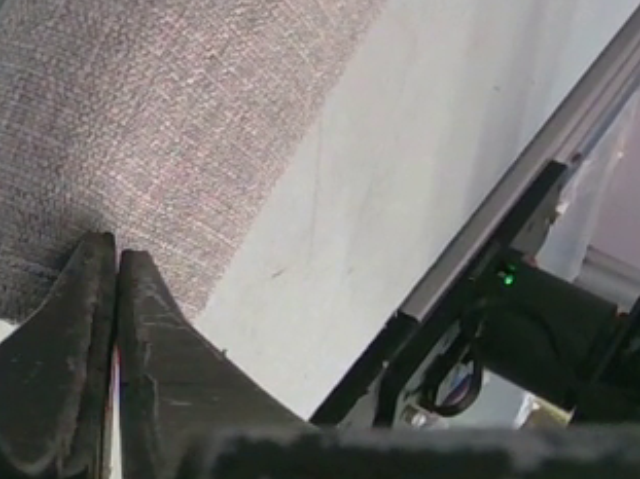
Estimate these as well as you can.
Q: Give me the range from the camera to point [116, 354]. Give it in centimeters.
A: Somewhere near 10.8 cm.
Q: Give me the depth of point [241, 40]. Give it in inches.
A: 5.7 in or so.
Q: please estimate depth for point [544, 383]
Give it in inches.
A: Point [544, 383] sits about 19.3 in away.
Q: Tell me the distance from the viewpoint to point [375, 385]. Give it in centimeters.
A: Roughly 43.7 cm from the viewpoint.
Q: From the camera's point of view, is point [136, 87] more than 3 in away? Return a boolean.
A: True
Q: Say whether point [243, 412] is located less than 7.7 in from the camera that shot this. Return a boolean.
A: True
